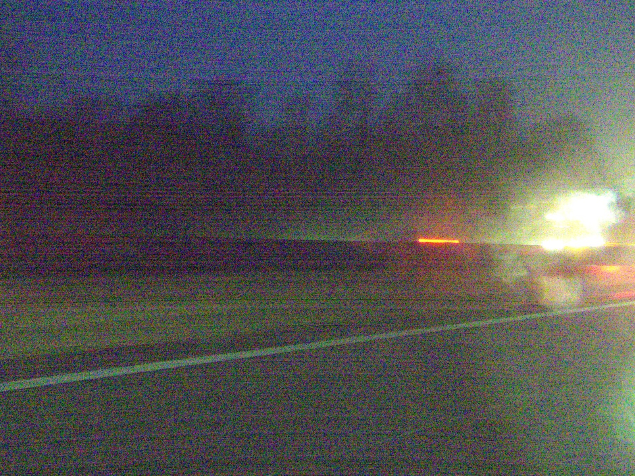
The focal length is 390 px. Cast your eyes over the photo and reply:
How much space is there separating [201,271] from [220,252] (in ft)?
5.26

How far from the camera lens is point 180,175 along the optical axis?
32.5m

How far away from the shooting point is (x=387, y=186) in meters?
55.6

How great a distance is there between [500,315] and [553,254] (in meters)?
7.04

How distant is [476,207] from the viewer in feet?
194

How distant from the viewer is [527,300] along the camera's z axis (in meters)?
10.2

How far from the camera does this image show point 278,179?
122ft

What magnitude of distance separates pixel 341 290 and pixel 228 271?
87.4 inches

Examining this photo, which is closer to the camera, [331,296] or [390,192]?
[331,296]

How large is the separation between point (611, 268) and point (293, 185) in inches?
1170

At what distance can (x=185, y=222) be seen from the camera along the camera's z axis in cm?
3351

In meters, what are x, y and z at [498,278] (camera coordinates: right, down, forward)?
(4.58, 0.99, 9.84)

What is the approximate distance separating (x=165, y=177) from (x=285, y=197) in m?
11.7

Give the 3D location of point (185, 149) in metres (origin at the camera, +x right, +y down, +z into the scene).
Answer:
(-11.24, -7.24, 33.33)

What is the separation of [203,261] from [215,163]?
2916 cm

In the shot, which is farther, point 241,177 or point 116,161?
point 241,177

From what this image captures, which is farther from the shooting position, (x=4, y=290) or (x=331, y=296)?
(x=331, y=296)

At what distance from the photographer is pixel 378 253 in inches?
389

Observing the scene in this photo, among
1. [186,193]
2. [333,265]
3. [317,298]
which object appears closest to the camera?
[317,298]

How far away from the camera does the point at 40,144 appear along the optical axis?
1087 inches

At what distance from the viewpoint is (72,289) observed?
5337 millimetres

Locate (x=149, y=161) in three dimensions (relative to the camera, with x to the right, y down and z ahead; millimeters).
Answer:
(-13477, -5886, 31549)

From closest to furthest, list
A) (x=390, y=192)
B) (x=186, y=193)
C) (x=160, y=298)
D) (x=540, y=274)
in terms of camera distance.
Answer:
(x=160, y=298), (x=540, y=274), (x=186, y=193), (x=390, y=192)
